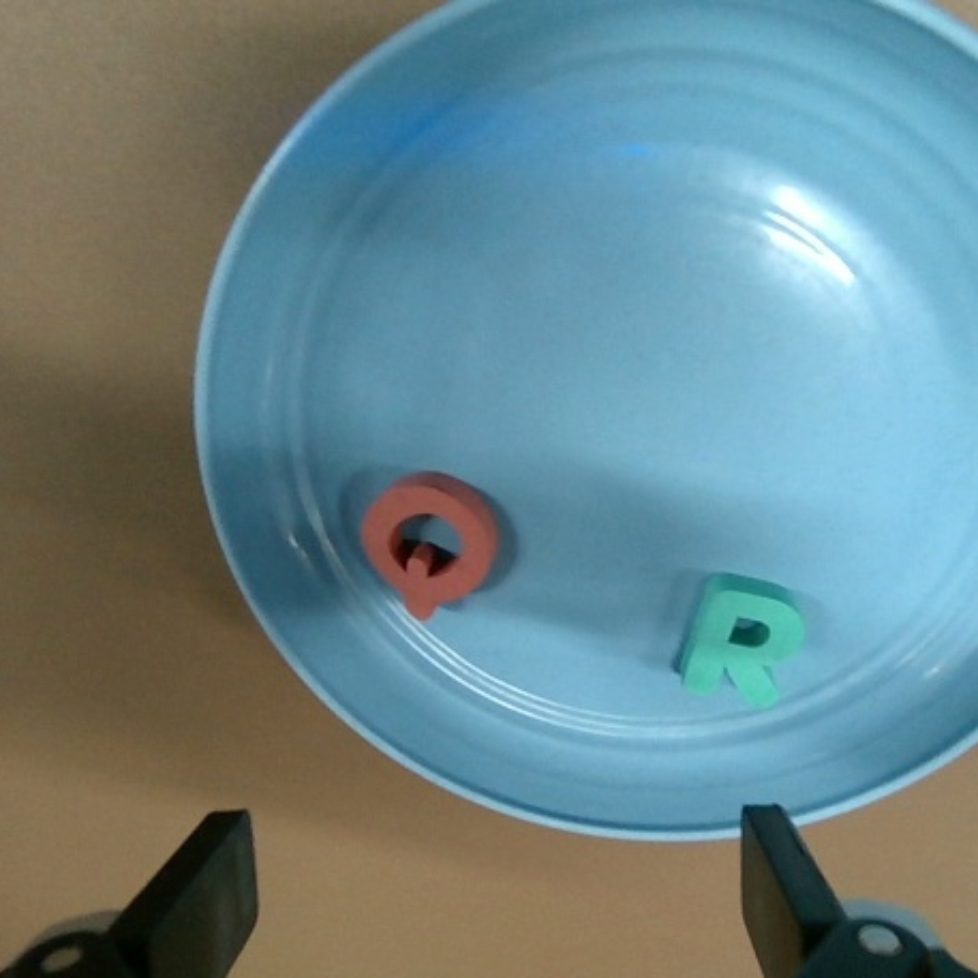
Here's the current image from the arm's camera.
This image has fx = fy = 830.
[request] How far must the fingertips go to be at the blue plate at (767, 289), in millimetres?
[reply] approx. 122 millimetres
